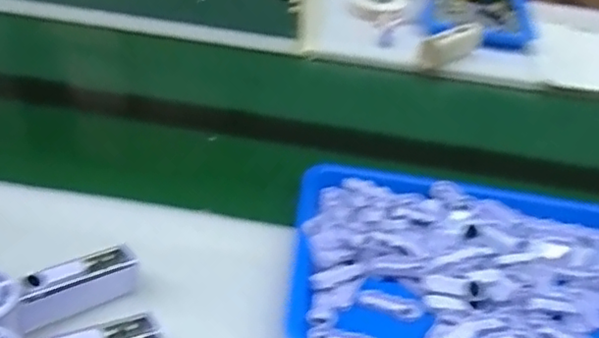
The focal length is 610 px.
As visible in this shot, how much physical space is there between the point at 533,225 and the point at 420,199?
113 mm

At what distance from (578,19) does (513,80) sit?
0.898 ft

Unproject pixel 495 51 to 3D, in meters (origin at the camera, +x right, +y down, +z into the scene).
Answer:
(0.296, -0.177, 0.973)

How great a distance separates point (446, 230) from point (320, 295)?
152 mm

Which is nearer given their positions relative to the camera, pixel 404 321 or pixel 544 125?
pixel 404 321

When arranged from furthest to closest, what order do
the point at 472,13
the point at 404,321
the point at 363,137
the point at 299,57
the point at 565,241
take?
1. the point at 472,13
2. the point at 299,57
3. the point at 363,137
4. the point at 565,241
5. the point at 404,321

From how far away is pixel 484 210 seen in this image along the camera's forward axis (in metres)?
0.627

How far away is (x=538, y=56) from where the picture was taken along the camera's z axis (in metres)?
0.972

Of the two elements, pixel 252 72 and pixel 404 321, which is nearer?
pixel 404 321

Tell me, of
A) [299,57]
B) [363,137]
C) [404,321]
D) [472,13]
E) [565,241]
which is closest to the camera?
[404,321]

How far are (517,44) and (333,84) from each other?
0.292 metres

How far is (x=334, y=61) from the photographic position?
0.946 m

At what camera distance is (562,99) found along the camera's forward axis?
0.980 m

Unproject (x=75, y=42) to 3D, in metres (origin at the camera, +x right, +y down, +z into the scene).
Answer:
(-0.379, -0.212, 1.015)

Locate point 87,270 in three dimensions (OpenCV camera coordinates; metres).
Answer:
(-0.168, 0.081, 0.467)

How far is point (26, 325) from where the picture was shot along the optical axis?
443 mm

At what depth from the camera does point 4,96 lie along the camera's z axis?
86.2cm

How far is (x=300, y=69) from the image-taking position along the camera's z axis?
0.948 m

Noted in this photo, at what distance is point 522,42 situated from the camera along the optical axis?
1007mm

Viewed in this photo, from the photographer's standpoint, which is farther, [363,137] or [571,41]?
[571,41]

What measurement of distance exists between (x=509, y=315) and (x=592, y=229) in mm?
171

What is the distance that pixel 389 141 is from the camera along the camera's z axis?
0.826 m
